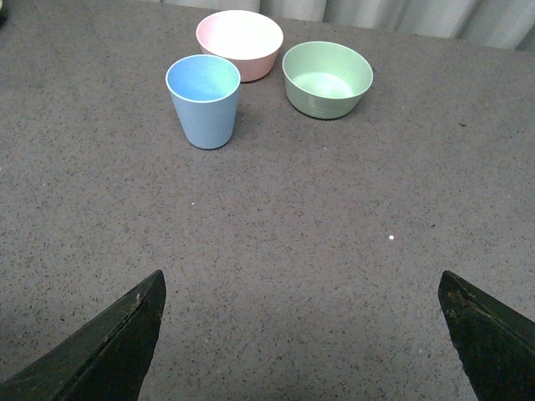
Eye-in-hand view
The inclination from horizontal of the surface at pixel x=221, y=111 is 82°.
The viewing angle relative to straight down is 34°.
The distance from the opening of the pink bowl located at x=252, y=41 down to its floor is 44 mm.
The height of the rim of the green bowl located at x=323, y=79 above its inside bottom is 44 mm.
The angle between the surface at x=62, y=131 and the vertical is 90°.
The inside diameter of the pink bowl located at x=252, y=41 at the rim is 117 mm.
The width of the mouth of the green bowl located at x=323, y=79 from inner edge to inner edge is 114 mm.
